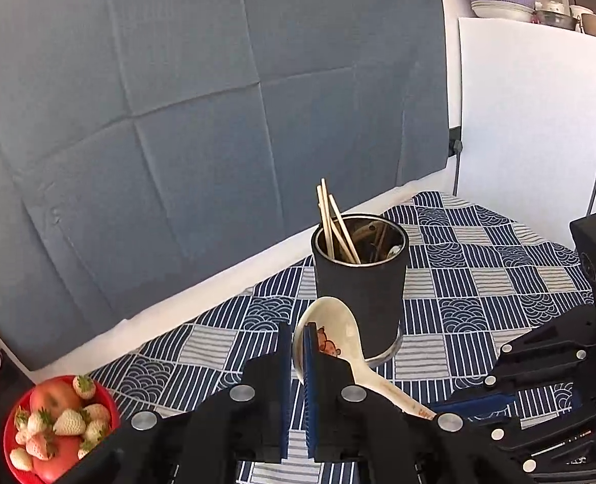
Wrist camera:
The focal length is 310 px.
### Depth to the surface at [273, 168], please.
Looks like 534 mm.

### Identify whichever of the surface at [499, 125] and the surface at [511, 294] lies farther from the camera.
Farther: the surface at [499, 125]

### I want to know how far the surface at [170, 53] is from the camera.
The surface at [170, 53] sits about 356 mm away.

### Of the surface at [271, 155] and the surface at [119, 163], which sits deeper in the scene?
Probably the surface at [271, 155].

